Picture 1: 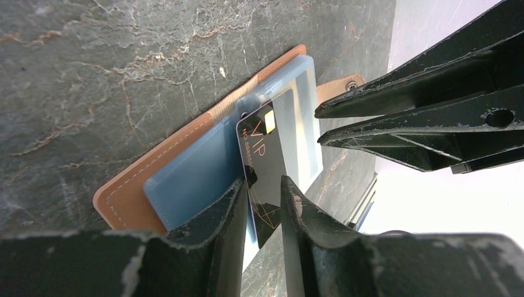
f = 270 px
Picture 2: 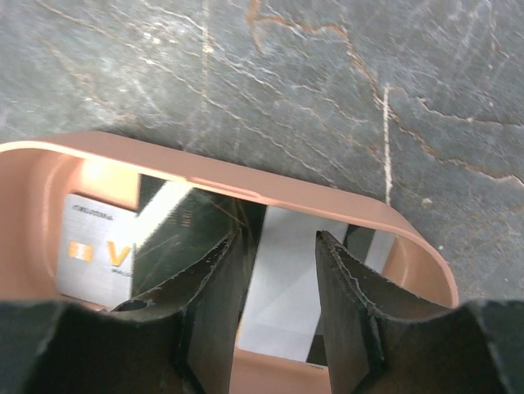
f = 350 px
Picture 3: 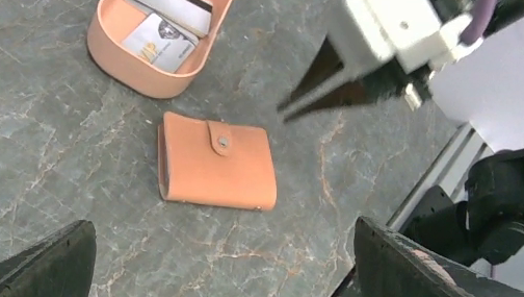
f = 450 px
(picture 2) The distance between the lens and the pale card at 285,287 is 6.7 inches.
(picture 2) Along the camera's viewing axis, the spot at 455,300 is 4.9 inches out.
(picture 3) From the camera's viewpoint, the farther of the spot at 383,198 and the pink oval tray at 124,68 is the spot at 383,198.
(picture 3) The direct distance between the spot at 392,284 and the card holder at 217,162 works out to 10.8 inches.
